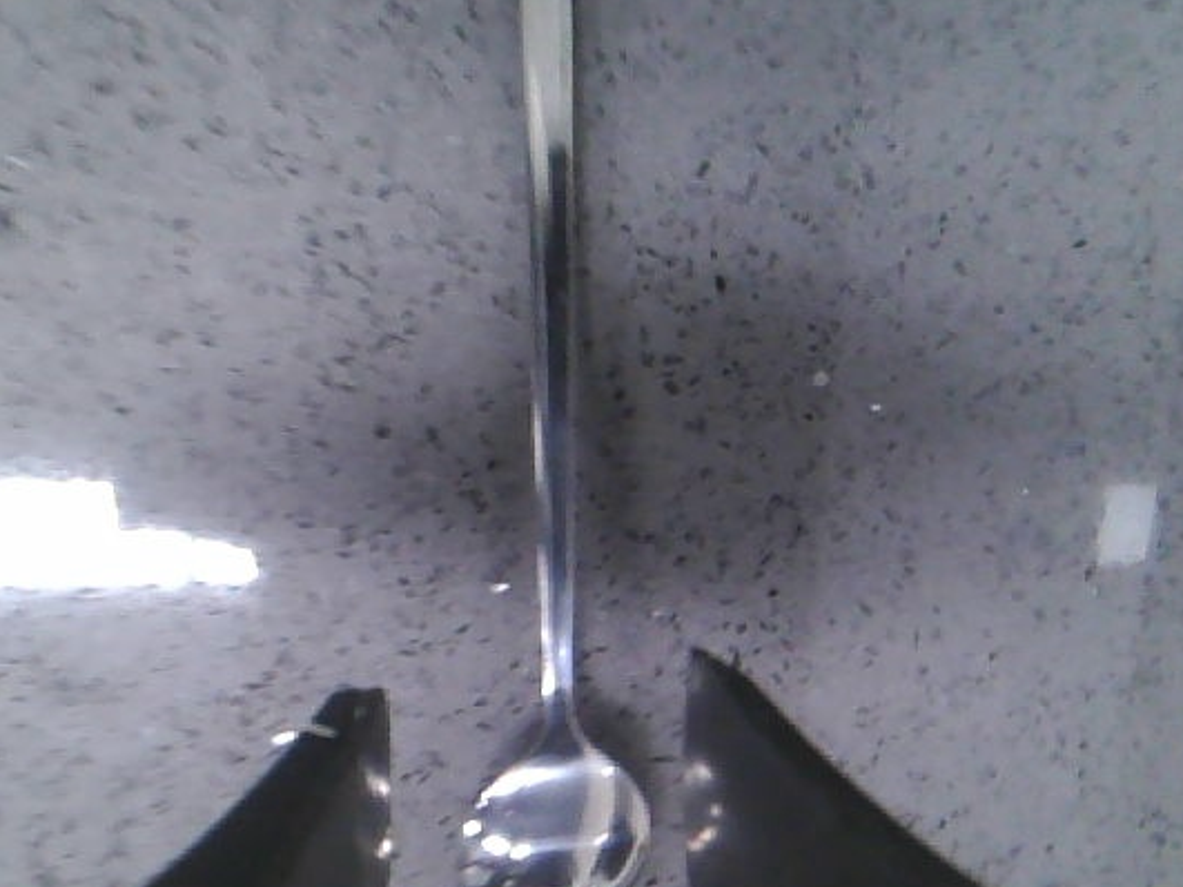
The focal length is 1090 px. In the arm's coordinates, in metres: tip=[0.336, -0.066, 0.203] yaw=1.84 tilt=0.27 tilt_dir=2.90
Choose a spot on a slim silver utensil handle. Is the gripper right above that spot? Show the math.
Slim silver utensil handle: at (546, 34)
Spot straight below the gripper: (483, 583)
Gap right in the image ≈ 0.014 m
Gap up in the image ≈ 0.096 m
Image right, in the arm's axes = (cos(yaw), sin(yaw)) = (cos(1.84), sin(1.84)) = (-0.266, 0.964)
Image up, in the arm's axes = (-sin(yaw), cos(yaw)) = (-0.964, -0.266)
Move = gap right * image right + gap up * image up = 0.014 * (-0.266, 0.964) + 0.096 * (-0.964, -0.266) = (-0.096, -0.012) m
Goal = tip + move = (0.336, -0.066) + (-0.096, -0.012) = (0.240, -0.078) m
Length of the move = sqrt((-0.096)^2 + (-0.012)^2) = 0.097 m
Lined up (within 0.02 m)? 0.097 >= 0.02, so no
